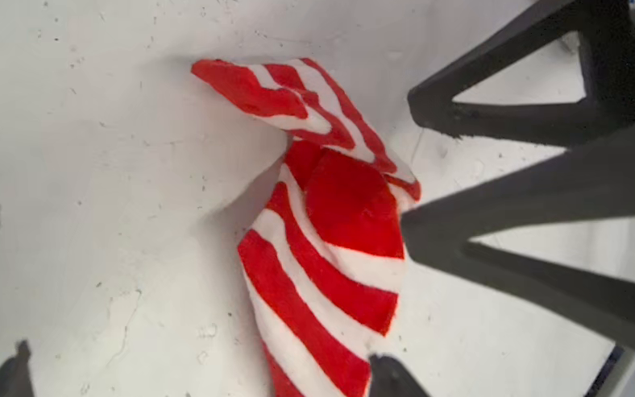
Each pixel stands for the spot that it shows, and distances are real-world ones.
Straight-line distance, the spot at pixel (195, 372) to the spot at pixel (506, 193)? ~5.8in
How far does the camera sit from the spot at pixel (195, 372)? ~9.4in
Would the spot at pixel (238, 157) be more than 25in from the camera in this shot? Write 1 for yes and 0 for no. 0
